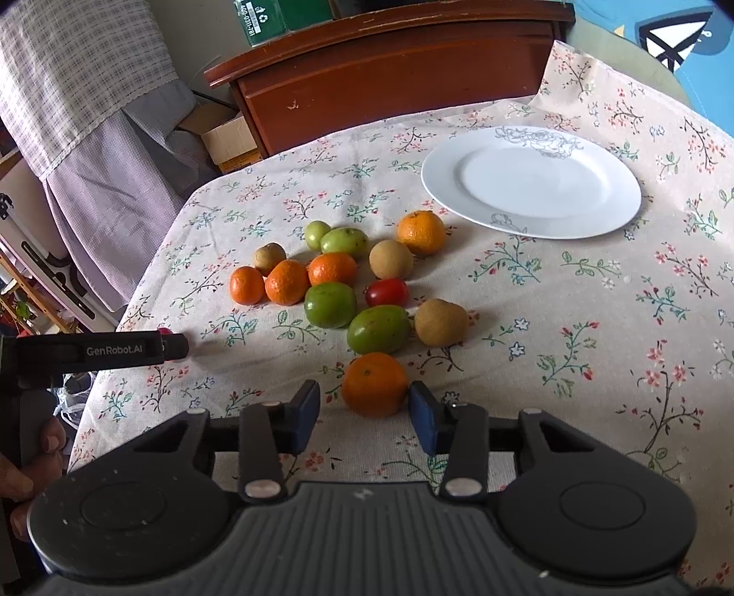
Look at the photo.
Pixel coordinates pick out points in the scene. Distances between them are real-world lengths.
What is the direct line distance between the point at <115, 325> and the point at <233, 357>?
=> 771 millimeters
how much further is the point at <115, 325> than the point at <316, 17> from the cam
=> 453 millimeters
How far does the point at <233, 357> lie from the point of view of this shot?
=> 223 millimeters
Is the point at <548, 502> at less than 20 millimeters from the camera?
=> nope
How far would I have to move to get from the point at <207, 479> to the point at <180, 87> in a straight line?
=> 783 millimeters
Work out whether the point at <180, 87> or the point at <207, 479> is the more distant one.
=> the point at <180, 87>
